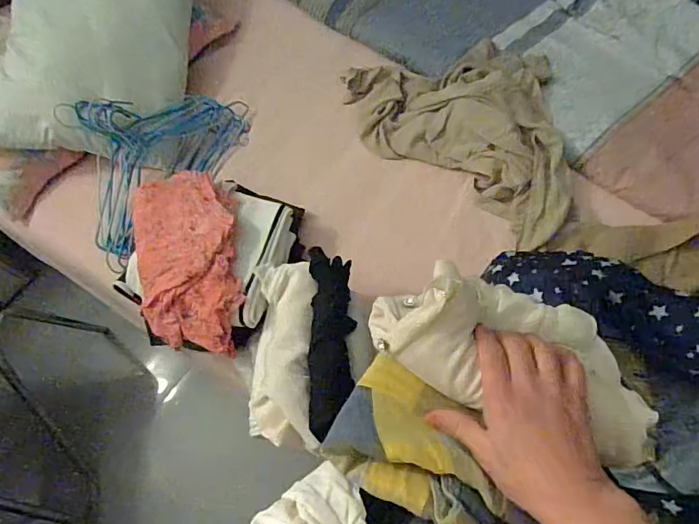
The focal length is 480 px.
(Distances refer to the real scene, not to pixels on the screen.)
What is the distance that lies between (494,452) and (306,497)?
152 mm

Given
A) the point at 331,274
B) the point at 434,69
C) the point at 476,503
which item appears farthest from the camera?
the point at 434,69

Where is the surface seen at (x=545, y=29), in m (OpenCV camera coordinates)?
(0.431, -0.514, 1.054)

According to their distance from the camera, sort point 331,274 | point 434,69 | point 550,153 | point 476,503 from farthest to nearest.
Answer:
point 434,69 → point 550,153 → point 331,274 → point 476,503

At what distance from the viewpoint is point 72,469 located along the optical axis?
45.25 inches

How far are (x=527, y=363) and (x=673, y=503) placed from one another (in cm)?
47.9

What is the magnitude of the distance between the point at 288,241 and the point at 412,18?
589 millimetres

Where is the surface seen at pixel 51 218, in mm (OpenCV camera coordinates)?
(-594, -88, 954)

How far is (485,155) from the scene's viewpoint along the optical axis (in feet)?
3.064

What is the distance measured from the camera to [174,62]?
1008 mm

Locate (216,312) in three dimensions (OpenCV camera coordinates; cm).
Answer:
(-21.3, 8.1, 76.4)

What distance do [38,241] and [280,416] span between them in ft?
2.117

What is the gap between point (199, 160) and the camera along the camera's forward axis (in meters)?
1.004

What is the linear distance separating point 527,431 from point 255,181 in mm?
808

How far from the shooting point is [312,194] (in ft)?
3.336

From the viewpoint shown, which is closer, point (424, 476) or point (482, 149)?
point (424, 476)

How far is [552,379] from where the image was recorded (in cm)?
36.3

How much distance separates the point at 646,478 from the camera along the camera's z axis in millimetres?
664

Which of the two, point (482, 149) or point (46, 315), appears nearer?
point (482, 149)

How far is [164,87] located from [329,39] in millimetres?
387

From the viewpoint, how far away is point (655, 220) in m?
0.892

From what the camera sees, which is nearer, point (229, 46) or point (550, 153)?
point (550, 153)

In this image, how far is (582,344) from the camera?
0.445 m
